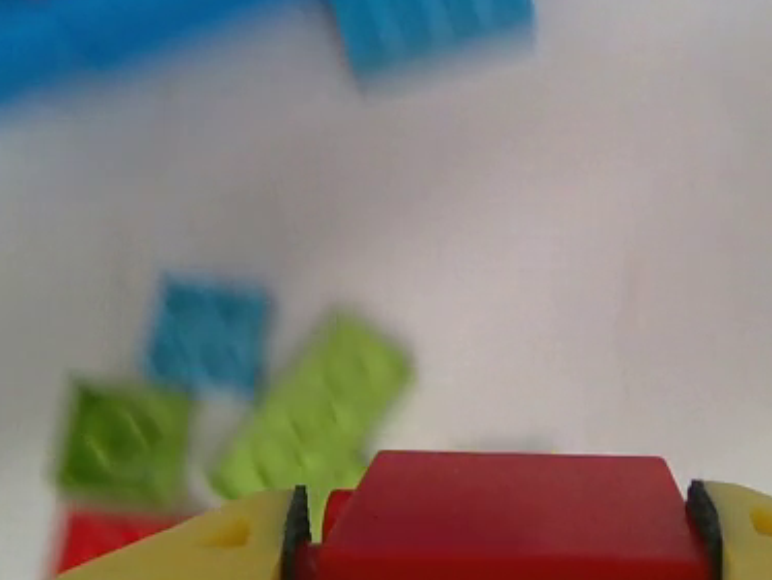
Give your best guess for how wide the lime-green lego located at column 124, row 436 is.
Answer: I'd put it at 0.033 m.
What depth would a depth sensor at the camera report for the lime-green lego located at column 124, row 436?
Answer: Roughly 0.229 m.
